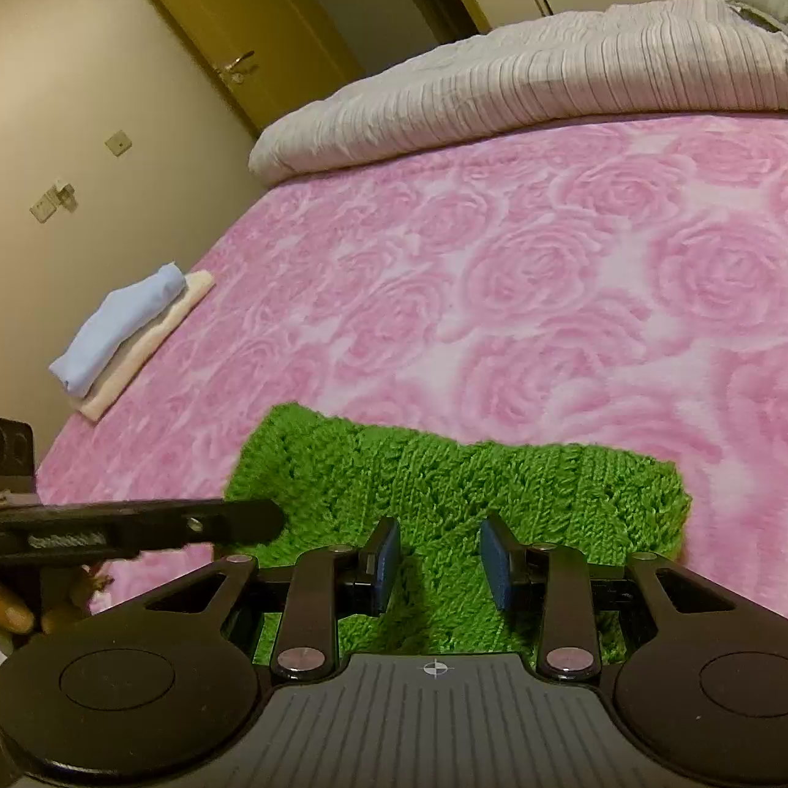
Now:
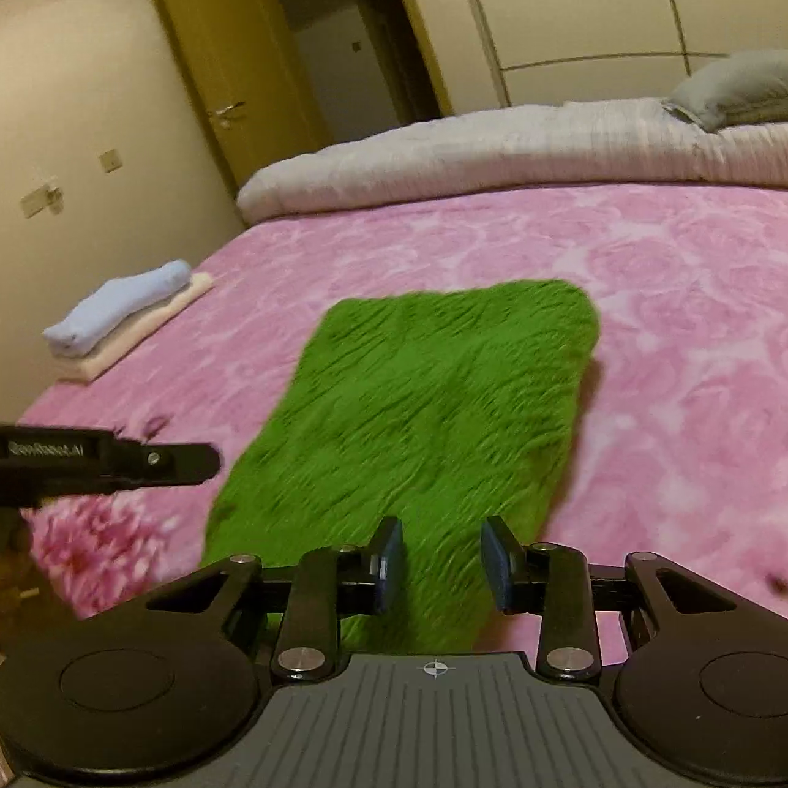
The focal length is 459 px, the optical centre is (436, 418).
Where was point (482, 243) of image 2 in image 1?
[502, 225]
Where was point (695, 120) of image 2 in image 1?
[781, 27]
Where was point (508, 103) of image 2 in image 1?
[549, 12]
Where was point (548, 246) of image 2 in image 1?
[592, 231]
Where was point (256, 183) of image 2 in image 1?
[261, 146]
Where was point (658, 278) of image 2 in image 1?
[759, 312]
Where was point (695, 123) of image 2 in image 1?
[781, 32]
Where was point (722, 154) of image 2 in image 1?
out of view
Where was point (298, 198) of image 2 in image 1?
[304, 159]
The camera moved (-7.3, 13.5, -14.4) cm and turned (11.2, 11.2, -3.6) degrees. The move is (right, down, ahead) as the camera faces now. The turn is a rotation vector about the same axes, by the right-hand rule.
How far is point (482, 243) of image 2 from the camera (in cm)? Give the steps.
Match in image 1: (502, 225)
Lens distortion: too large to triangulate
Estimated depth ≈ 58.0 cm
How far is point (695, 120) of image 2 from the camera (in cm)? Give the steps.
Match in image 1: (781, 27)
Lens distortion: too large to triangulate
Estimated depth ≈ 57.3 cm
